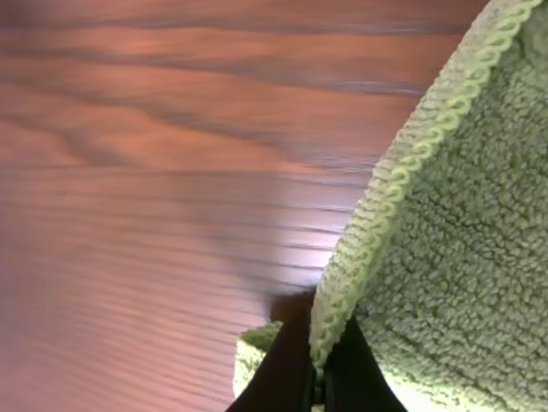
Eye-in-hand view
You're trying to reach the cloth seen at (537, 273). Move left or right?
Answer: right
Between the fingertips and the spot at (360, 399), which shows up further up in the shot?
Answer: the fingertips
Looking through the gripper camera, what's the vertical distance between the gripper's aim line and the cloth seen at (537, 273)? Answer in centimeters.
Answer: 1.5 centimetres up
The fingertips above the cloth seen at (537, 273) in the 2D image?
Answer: no
